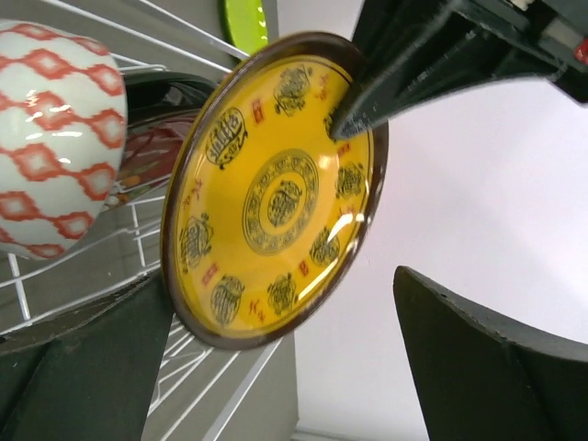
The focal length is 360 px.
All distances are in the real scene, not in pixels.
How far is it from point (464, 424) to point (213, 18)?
0.546 metres

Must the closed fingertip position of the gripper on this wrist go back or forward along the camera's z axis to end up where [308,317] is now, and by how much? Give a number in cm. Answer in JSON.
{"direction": "forward", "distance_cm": 6.3}

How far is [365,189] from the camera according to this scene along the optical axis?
8.87 inches

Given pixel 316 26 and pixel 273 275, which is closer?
pixel 273 275

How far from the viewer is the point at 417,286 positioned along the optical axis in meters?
0.122

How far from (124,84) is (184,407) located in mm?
378

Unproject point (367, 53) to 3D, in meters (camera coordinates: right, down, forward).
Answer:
(0.035, -0.081, 0.170)

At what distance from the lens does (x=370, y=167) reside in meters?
0.219

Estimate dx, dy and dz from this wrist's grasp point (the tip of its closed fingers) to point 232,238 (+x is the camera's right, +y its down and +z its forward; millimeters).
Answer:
(-23, -14, 11)

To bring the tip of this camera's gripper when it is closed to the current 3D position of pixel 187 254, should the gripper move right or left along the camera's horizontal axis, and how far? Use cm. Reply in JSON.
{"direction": "left", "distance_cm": 3.5}

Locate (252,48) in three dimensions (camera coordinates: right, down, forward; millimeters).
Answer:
(-69, -290, 593)

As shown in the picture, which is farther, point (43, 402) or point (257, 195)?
point (257, 195)

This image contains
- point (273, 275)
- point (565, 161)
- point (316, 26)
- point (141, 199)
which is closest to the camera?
point (273, 275)

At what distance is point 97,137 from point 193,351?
0.349 m

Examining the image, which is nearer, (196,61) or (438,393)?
(438,393)

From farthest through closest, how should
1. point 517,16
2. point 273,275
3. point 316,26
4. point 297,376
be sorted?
1. point 297,376
2. point 316,26
3. point 273,275
4. point 517,16

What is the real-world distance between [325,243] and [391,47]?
0.112 m

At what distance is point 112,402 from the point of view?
0.309 feet

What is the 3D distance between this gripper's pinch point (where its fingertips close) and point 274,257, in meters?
0.043

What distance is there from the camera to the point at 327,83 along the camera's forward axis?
16.7 cm

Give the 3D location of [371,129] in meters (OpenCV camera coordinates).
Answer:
(0.044, -0.053, 0.203)

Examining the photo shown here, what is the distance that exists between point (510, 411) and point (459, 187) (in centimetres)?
68.7

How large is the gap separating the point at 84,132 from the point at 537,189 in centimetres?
73.0

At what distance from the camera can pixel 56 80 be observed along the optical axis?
0.143 meters

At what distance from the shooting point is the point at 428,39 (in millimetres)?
155

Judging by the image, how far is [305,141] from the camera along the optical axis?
0.587 ft

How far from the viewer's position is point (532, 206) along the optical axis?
0.655 metres
